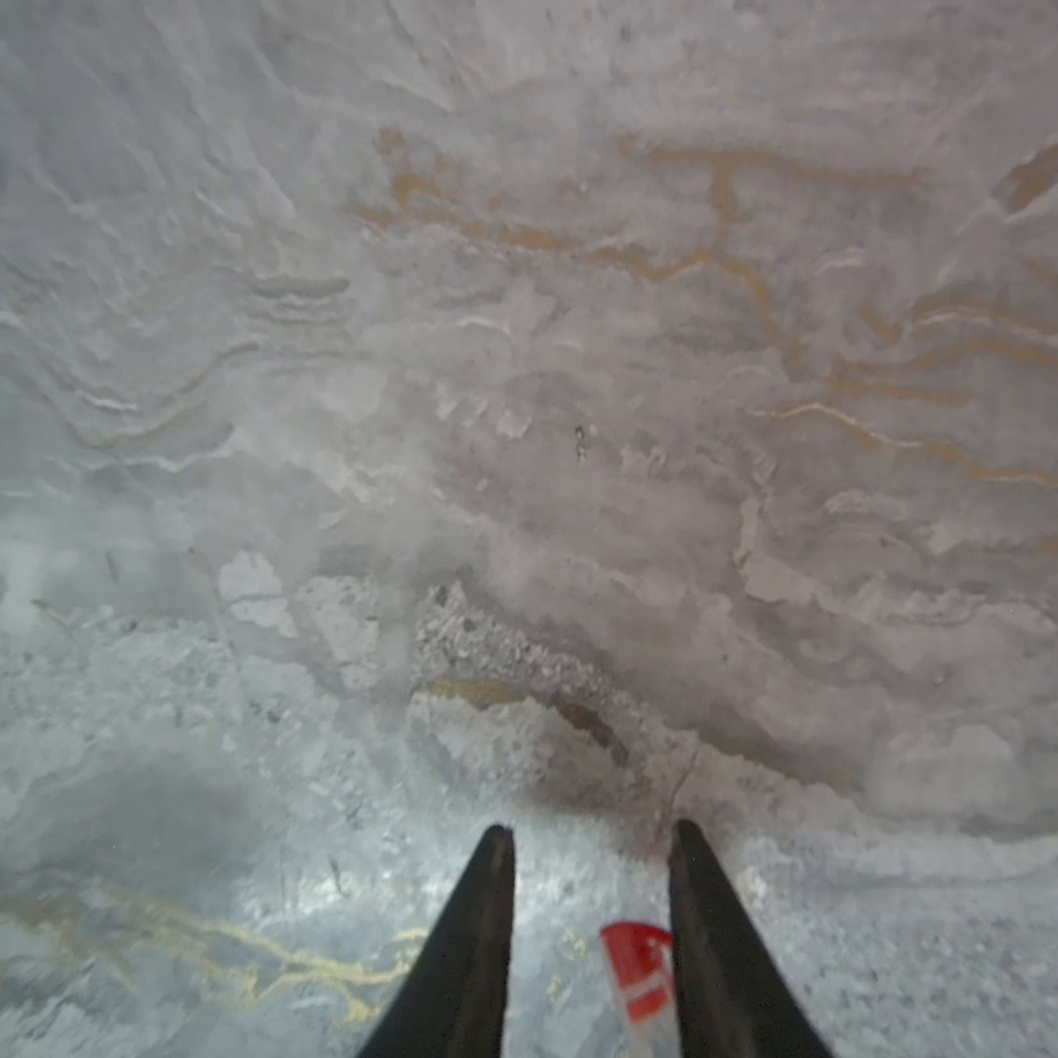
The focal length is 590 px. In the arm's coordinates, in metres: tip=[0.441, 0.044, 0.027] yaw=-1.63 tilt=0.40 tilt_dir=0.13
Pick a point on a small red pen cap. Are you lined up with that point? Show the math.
Small red pen cap: at (637, 971)
Going straight down, the gripper lands at: (604, 827)
Error right in the picture ≈ 0.006 m
Error up in the picture ≈ -0.026 m
Picture right, in the arm's axes = (cos(yaw), sin(yaw)) = (cos(-1.63), sin(-1.63)) = (-0.059, -0.998)
Picture up, in the arm's axes = (-sin(yaw), cos(yaw)) = (0.998, -0.059)
Move = error right * picture right + error up * picture up = 0.006 * (-0.059, -0.998) + (-0.026) * (0.998, -0.059) = (-0.026, -0.004) m
Goal = tip + move = (0.441, 0.044) + (-0.026, -0.004) = (0.415, 0.040) m
Distance to move = sqrt((-0.026)^2 + (-0.004)^2) = 0.026 m
Lined up (within 0.02 m)? 0.026 >= 0.02, so no
